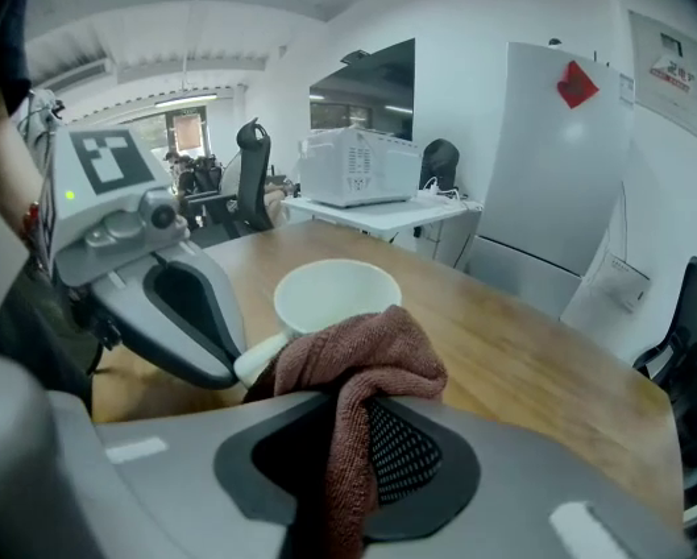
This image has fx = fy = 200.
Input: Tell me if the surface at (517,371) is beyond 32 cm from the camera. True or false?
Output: false
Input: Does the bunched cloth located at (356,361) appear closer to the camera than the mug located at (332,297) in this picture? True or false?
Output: true
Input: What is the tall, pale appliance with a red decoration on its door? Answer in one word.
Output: Refrigerator
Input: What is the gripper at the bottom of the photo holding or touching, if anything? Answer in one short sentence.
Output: It is holding a reddish-brown cloth.
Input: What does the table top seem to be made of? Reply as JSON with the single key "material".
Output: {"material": "wood"}
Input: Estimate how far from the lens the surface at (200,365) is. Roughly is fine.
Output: 9 cm
